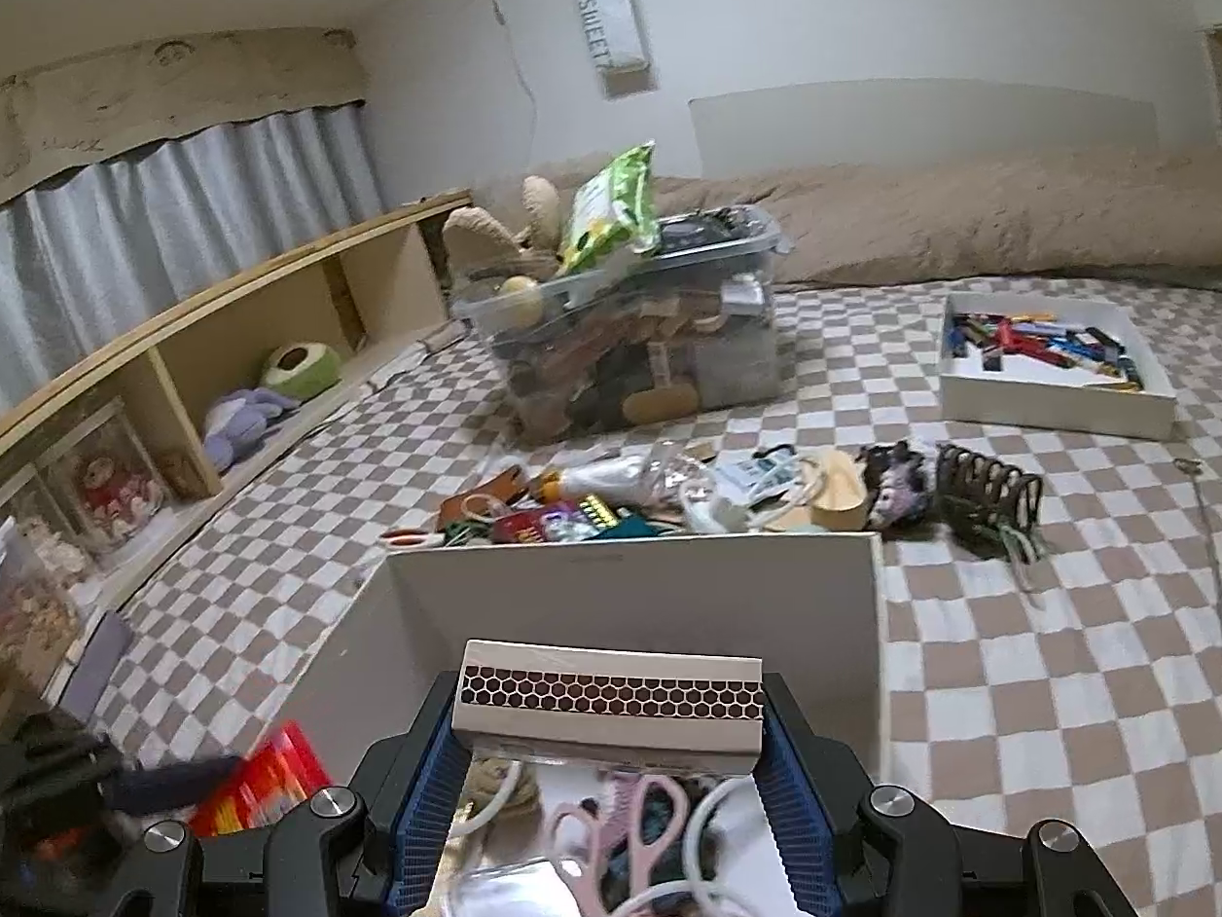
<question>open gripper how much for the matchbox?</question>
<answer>2.1 centimeters</answer>
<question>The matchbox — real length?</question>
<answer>5.6 centimeters</answer>
